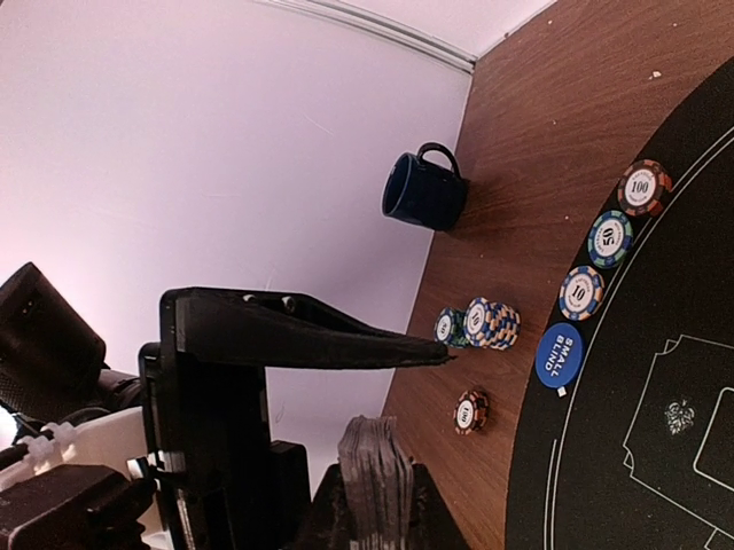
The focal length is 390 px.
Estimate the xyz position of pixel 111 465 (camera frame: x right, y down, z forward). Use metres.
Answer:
(-0.089, 0.067, 0.101)

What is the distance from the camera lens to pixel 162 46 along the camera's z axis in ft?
1.62

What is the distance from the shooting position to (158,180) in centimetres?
51.7

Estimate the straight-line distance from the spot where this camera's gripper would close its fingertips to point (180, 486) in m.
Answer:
0.07

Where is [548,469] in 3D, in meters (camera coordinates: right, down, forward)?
(0.125, 0.141, 0.233)

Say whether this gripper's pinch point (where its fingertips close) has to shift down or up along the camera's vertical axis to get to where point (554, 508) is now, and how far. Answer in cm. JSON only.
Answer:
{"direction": "down", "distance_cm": 10.8}

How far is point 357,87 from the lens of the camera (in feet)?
1.92

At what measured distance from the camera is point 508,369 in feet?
1.05

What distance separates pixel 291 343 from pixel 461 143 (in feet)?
1.68

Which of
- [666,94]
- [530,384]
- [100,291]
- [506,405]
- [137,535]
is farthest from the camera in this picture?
[100,291]

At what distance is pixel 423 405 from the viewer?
447 millimetres

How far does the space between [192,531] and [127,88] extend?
628 mm

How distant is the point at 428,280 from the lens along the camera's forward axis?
538mm

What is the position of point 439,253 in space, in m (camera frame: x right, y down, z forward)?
(0.092, -0.024, 0.526)

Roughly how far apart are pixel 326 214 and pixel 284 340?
1.621ft

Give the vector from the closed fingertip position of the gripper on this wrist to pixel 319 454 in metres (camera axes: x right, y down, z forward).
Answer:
(-0.094, 0.263, 0.530)

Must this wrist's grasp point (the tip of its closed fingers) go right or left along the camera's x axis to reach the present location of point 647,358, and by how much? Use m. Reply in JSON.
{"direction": "right", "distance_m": 0.161}

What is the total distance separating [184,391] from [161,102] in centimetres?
56.5

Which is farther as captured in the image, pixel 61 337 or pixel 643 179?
pixel 643 179

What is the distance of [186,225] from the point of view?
53.4 centimetres

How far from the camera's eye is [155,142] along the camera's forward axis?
0.51 metres

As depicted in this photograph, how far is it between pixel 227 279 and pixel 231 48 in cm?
37.0

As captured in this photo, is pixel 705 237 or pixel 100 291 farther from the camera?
pixel 100 291

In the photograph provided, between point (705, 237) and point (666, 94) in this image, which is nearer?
point (705, 237)

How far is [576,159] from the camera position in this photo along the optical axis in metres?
0.30

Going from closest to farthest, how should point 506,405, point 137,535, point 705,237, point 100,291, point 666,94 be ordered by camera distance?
point 137,535, point 705,237, point 666,94, point 506,405, point 100,291

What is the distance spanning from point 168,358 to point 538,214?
1.059 feet
